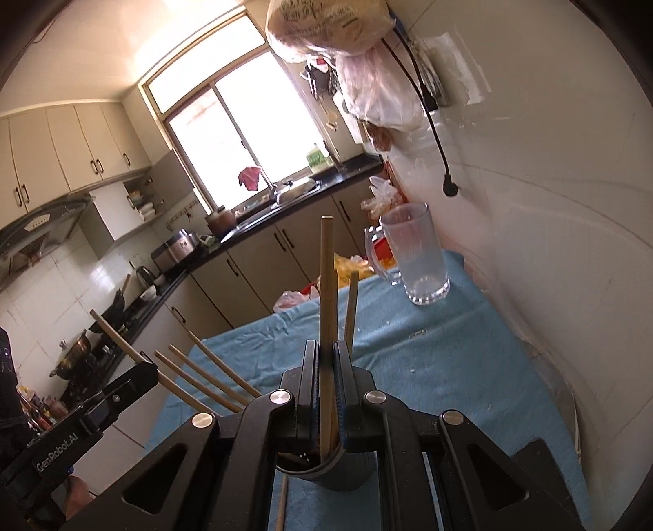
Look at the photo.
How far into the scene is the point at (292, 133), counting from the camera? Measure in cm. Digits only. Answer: 167.3
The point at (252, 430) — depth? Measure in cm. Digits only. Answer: 6.4
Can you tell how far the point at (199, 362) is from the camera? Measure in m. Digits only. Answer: 0.563
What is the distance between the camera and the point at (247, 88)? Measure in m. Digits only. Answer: 1.482
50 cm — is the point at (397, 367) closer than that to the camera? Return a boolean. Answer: True
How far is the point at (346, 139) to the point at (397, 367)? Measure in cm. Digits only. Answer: 169.0
